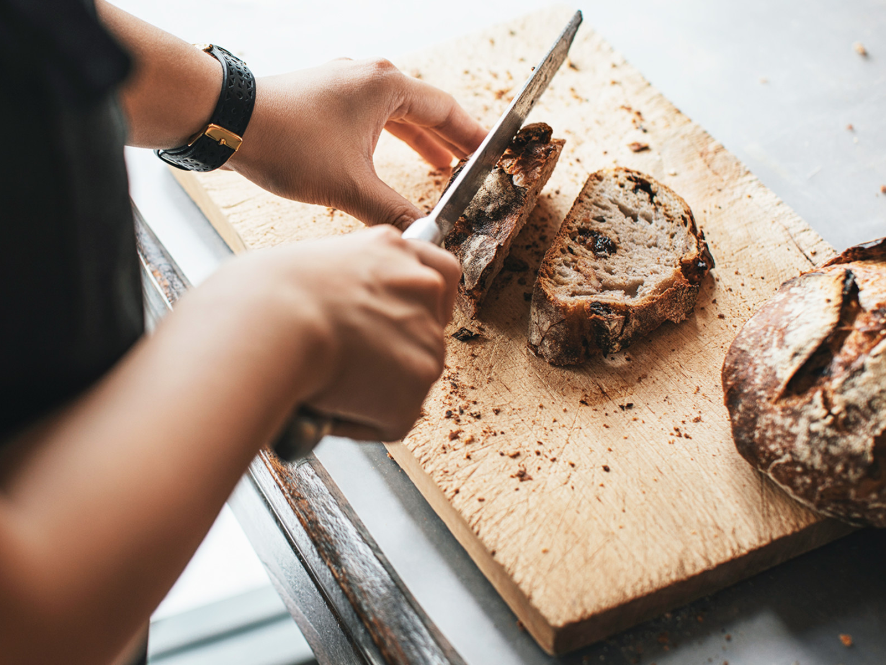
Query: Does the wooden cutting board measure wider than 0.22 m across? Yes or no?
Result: yes
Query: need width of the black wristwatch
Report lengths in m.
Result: 0.02
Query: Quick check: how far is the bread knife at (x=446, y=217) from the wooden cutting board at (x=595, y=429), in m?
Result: 0.13
